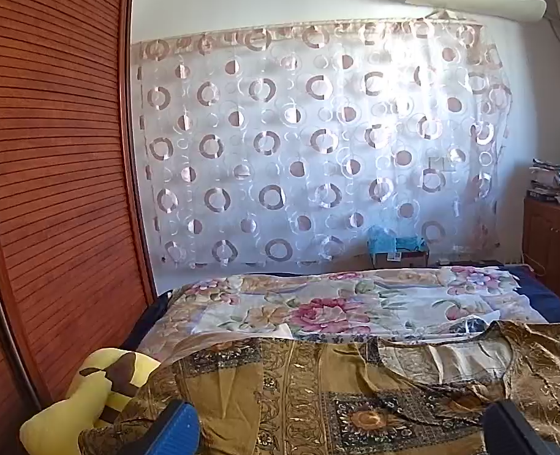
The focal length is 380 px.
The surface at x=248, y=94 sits 2.13 meters from the camera.
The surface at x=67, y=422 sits 0.42 meters from the camera.
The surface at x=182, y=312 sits 1.27 meters from the camera.
